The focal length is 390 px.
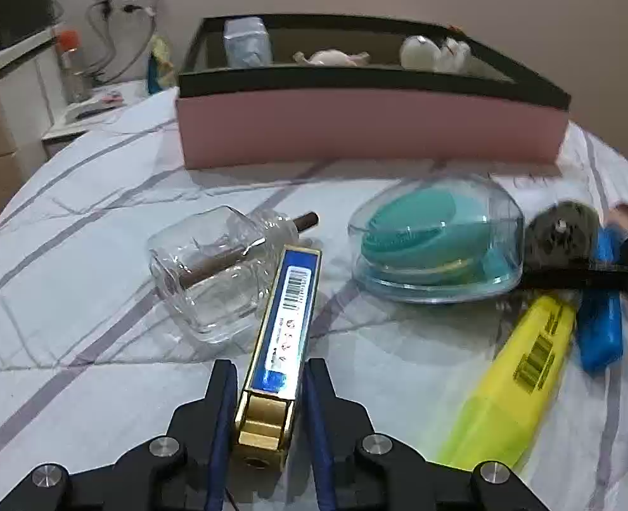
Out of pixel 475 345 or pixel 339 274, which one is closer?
pixel 475 345

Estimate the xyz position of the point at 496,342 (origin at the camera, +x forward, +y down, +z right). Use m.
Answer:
(0.137, 0.032, 0.071)

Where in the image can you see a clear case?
(440, 246)

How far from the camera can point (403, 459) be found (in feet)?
0.240

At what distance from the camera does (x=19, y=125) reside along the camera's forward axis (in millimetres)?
766

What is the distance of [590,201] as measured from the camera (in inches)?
8.82

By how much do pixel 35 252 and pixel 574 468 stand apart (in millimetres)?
246

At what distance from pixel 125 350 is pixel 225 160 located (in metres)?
0.133

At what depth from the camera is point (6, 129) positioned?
708 mm

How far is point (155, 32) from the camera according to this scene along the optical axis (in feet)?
3.507

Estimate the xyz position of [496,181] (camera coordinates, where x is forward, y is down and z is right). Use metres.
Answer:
(0.227, -0.047, 0.117)

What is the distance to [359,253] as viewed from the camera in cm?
15.6

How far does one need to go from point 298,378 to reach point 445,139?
194mm

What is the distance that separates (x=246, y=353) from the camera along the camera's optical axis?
0.128 meters

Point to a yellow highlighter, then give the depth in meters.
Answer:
(509, 380), 0.109 meters

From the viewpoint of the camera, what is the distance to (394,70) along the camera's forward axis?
202 millimetres

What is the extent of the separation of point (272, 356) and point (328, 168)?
5.54 inches

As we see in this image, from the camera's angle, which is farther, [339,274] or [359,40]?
[359,40]

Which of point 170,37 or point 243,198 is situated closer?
point 243,198

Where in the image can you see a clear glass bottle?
(211, 272)
